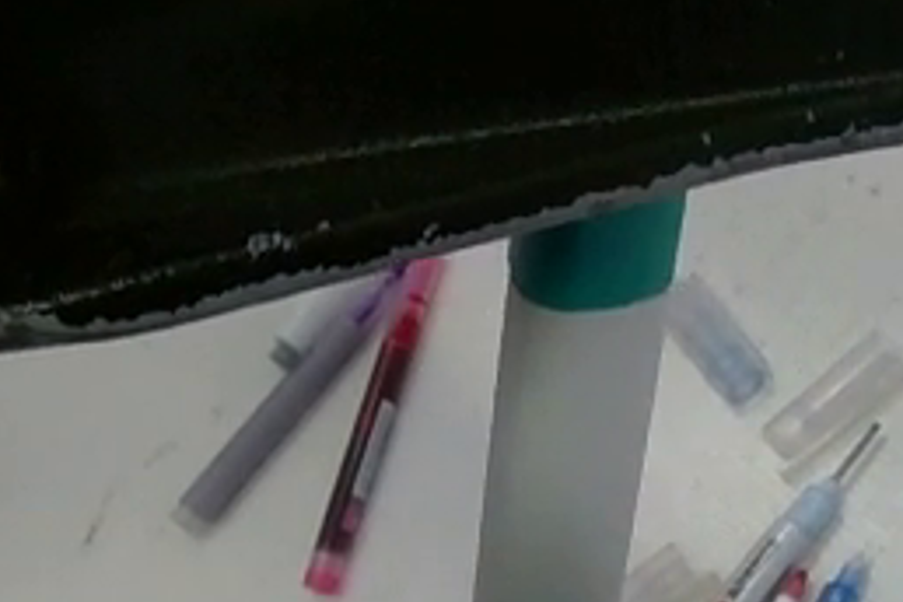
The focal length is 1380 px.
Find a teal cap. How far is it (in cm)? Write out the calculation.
Location: (603, 253)
Edges: (512, 285), (675, 244)
Apparent span = sqrt((675 - 512)^2 + (285 - 244)^2) = 168 px
Real span ≈ 1.2 cm
Depth = focal length * real span / apparent span = 1380 * 1.2 / 168 = 9.9 cm
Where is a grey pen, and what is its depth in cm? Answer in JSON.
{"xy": [274, 421], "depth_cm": 41.2}
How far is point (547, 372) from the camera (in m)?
0.101
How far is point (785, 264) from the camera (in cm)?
38.0
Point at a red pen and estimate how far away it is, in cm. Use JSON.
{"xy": [372, 421], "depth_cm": 39.9}
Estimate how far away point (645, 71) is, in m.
0.078
